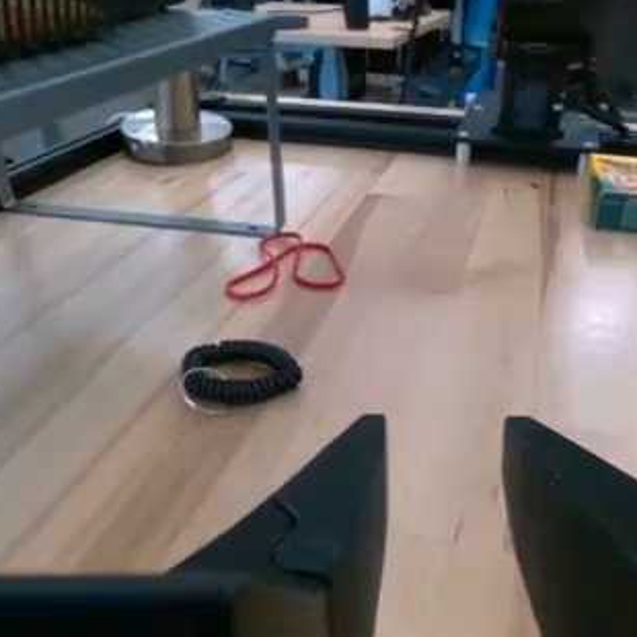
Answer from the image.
Does the right side of the frame lie nearer to the black coil at (210, 389) than the left side does? no
For the black coil at (210, 389) to be kept by the crop, which half of the frame should be trimmed off, left or right? right
